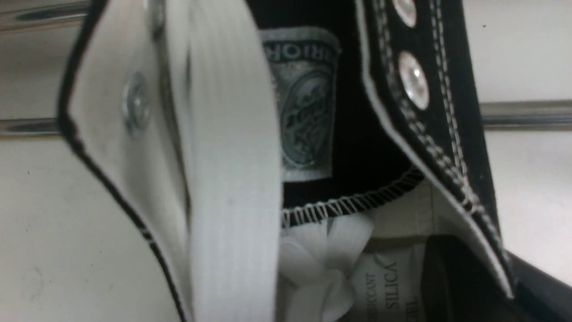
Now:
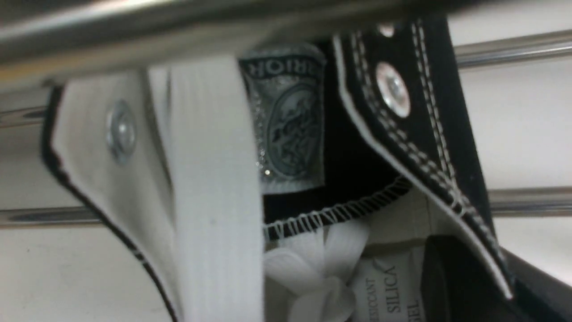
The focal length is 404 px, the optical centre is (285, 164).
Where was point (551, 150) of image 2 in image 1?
out of view
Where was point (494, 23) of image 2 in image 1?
out of view
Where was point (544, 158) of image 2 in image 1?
out of view
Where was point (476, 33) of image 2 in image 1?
out of view
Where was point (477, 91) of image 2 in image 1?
[512, 15]
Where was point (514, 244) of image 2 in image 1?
[539, 178]
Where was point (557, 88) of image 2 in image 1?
out of view
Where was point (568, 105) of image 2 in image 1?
out of view
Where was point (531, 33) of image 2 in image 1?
out of view
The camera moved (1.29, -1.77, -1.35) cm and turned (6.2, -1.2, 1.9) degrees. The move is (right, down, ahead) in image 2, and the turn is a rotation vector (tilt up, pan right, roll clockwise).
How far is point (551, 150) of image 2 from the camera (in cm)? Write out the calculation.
Match in image 1: out of view, so can't triangulate
Depth ≈ 21.8 cm
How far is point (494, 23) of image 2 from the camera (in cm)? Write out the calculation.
Match in image 1: out of view, so can't triangulate
Depth ≈ 23.7 cm
